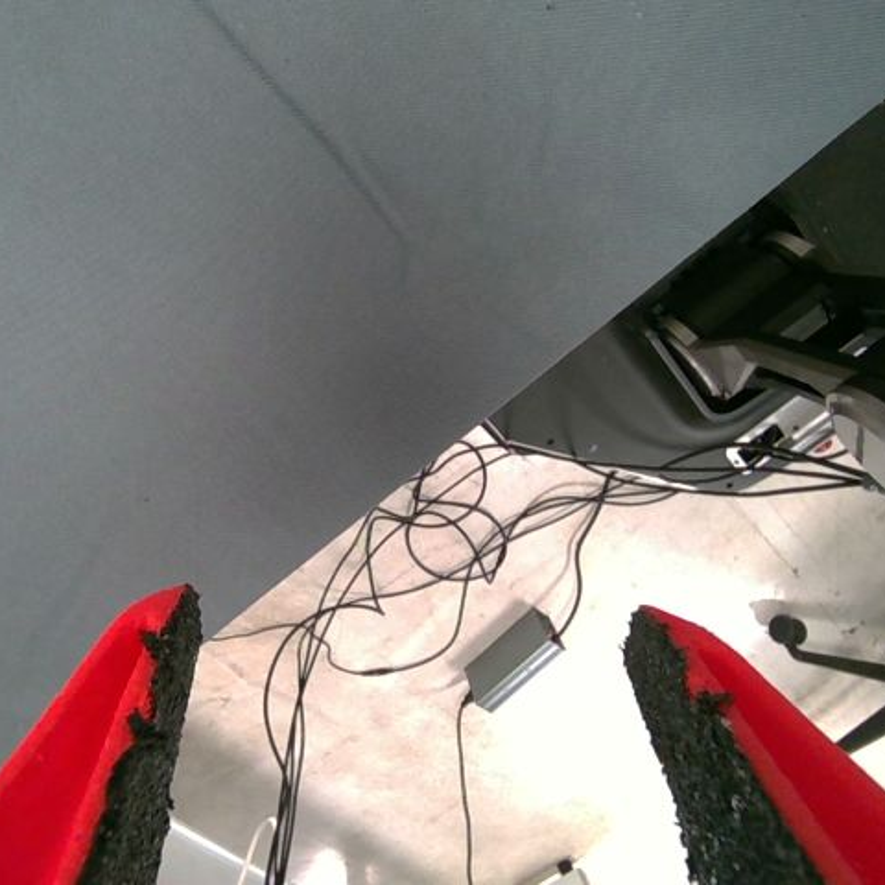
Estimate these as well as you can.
For a two-finger grasp, how wide is the small grey box?
A: 0.6 feet B: 0.3 feet C: 1.1 feet

B

wondering how long the small grey box is
A: 0.7 feet B: 0.5 feet

A

From the camera, how far is the small grey box?
A: 4.7 feet B: 2.8 feet

A

